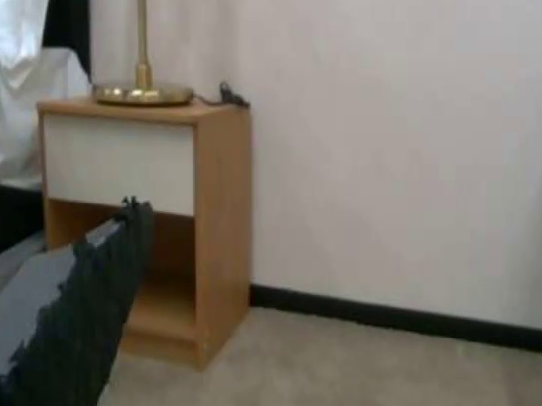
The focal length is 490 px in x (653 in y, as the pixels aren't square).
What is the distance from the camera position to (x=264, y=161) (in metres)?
1.345

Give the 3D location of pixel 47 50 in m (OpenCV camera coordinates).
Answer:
(-0.573, -0.296, 1.310)

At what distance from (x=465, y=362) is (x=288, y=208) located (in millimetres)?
547

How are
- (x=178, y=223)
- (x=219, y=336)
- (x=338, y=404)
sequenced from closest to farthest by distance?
(x=338, y=404) < (x=219, y=336) < (x=178, y=223)

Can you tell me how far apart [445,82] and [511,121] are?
0.174 m

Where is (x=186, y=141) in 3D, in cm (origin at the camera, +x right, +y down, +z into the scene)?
(-17.4, -9.6, 103.6)

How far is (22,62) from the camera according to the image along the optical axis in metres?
1.183

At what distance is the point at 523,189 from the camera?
3.728 feet

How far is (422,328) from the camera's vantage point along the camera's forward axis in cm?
125.6

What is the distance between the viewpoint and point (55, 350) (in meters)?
0.087

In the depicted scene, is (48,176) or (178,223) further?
(178,223)

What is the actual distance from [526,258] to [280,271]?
2.121 ft

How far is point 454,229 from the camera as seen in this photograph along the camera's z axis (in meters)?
1.203

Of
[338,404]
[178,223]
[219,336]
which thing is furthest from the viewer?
[178,223]

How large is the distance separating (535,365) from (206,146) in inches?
34.55

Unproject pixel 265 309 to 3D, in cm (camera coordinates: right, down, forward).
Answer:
(-1.2, 22.7, 138.1)

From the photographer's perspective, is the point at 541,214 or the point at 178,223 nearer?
the point at 541,214

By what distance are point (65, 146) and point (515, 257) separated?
1088 millimetres

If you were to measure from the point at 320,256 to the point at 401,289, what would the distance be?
0.753 ft

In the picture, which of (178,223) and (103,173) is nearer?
(103,173)

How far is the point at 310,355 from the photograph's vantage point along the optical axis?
117.5 centimetres

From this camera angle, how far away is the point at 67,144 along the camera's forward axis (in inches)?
44.33

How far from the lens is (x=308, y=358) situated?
3.828 feet
